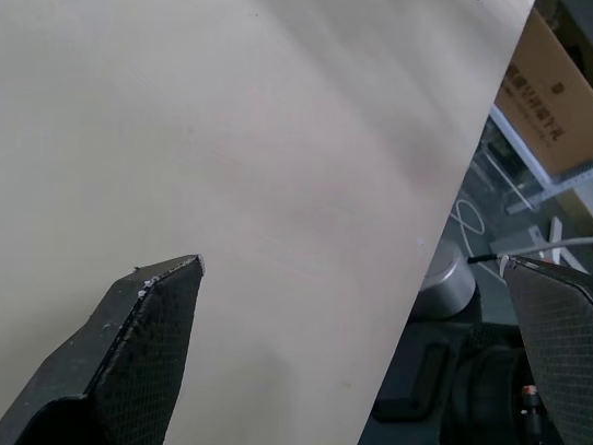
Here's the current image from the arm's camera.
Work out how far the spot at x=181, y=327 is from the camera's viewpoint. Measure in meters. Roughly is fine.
0.08 meters

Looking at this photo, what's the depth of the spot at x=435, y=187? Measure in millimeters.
192 millimeters

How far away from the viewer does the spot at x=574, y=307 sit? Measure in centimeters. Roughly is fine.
7 centimeters

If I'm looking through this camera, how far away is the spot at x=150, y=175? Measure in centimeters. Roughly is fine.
11 centimeters

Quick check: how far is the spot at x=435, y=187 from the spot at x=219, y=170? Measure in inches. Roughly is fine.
4 inches

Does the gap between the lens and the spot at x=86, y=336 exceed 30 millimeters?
yep

